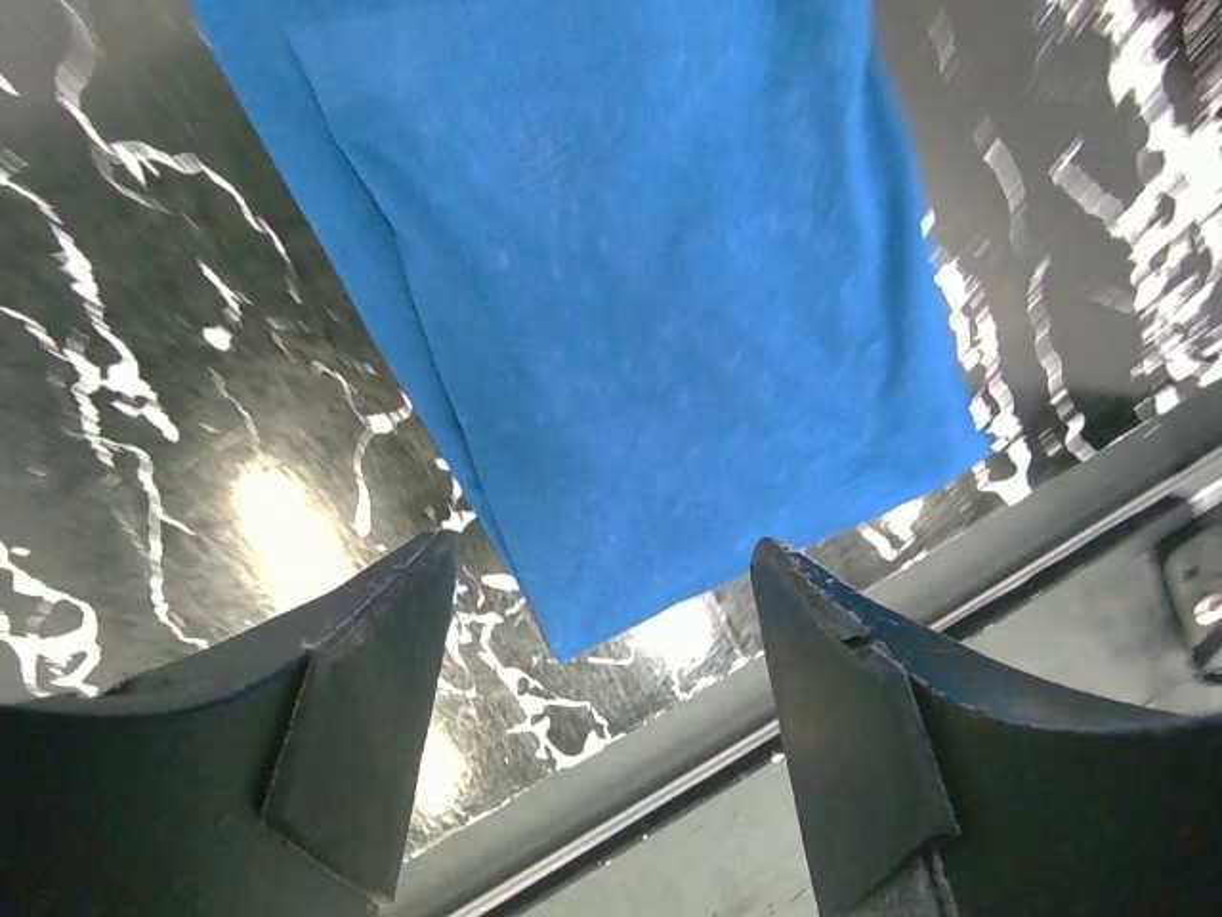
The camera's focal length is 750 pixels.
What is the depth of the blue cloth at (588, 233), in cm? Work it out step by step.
True size ~ 19.9 cm
Endpoints: (373, 333), (891, 94)
Size in pixels = sqrt((891 - 373)**2 + (333 - 94)**2) = 570 px
Distance from the camera = focal length * true size / size in pixels = 750 * 19.9 / 570 = 26.2 cm
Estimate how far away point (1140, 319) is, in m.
0.321
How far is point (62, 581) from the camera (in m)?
0.239
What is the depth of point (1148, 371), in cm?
32.5
